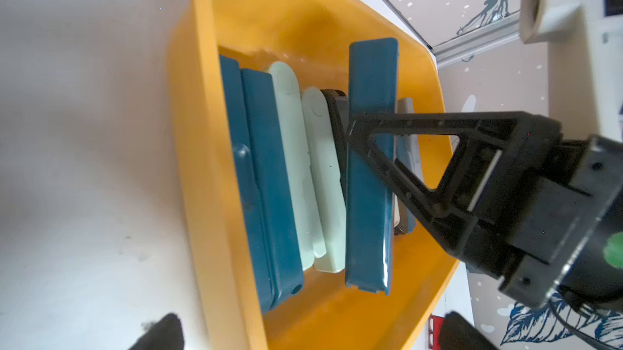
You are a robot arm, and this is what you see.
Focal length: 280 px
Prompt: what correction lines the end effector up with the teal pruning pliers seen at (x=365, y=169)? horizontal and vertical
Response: Right: 3.2 centimetres / up: 1.4 centimetres.

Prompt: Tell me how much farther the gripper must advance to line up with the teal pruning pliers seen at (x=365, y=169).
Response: 8.1 centimetres.

